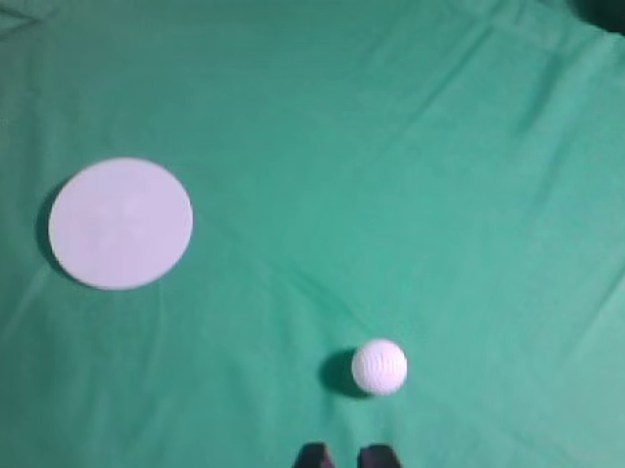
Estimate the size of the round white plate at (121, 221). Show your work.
Real span: about 12.3 cm
Opposite edges: (50, 223), (192, 223)
Apparent span = 192 - 50 = 142 px
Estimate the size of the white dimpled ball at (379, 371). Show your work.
Real span: about 3.9 cm
Opposite edges: (379, 338), (379, 393)
Apparent span = 393 - 338 = 55 px
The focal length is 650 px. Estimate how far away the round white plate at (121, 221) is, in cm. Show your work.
Depth = focal length * real span / apparent span = 650 * 12.3 / 142 = 56.3 cm
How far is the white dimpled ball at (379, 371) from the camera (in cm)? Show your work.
Depth = focal length * real span / apparent span = 650 * 3.9 / 55 = 46.1 cm
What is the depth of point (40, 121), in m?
0.63
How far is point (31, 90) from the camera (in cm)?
65.3
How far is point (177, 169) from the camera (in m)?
0.60
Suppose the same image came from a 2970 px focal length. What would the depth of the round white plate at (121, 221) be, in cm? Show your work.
Depth = focal length * real span / apparent span = 2970 * 12.3 / 142 = 257.3 cm
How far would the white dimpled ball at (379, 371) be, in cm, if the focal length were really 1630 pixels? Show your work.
Depth = focal length * real span / apparent span = 1630 * 3.9 / 55 = 115.6 cm
